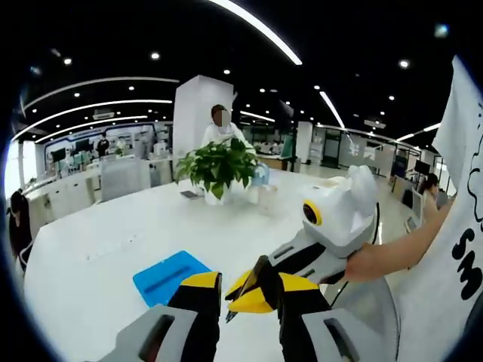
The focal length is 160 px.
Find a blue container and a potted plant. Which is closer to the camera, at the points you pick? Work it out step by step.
Blue container: at (158, 282), depth ≈ 31.3 cm
Potted plant: at (212, 166), depth ≈ 64.8 cm
Compare the depths: 31.3 < 64.8
Closer to the camera: blue container
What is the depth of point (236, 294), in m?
0.155
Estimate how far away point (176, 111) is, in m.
2.990
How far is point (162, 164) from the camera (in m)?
3.424
